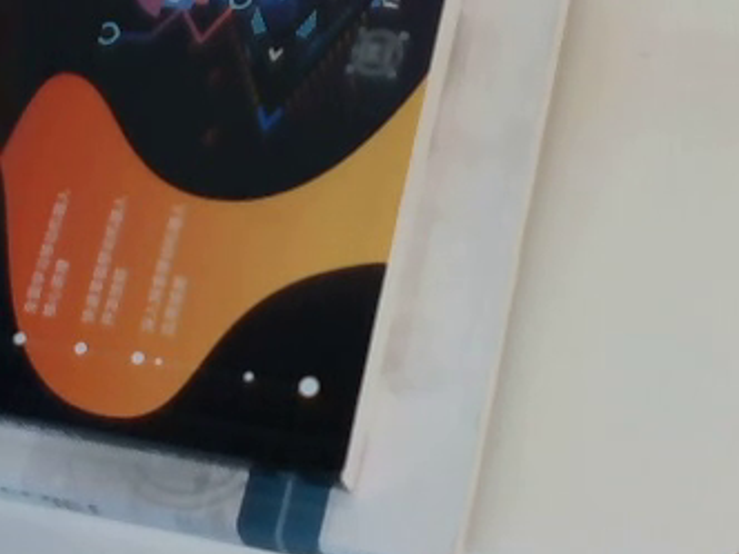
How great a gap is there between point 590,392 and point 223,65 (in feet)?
0.41

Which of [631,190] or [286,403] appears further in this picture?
[631,190]

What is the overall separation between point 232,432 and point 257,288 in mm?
35

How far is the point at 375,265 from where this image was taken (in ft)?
1.05

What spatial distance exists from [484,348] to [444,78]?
7.2 centimetres

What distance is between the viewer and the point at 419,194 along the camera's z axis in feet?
1.11

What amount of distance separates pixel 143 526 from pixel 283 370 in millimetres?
63

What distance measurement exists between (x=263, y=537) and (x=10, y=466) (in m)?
0.07

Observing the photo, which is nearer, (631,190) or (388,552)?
(388,552)

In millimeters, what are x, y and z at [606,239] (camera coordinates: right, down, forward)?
(62, -10, 359)

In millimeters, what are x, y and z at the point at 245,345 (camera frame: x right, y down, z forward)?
(-29, 16, 317)

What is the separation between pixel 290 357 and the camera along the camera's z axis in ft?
1.03

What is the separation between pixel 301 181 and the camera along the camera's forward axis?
32.9cm

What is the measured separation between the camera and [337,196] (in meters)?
0.33

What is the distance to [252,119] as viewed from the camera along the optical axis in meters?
0.34

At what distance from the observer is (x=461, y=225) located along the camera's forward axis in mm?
339

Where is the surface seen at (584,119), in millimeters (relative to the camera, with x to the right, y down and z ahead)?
(58, -43, 373)

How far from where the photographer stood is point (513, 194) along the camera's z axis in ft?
1.12

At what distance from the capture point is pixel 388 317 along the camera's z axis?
32.3 cm

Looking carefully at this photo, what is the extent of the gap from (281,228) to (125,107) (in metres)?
0.06
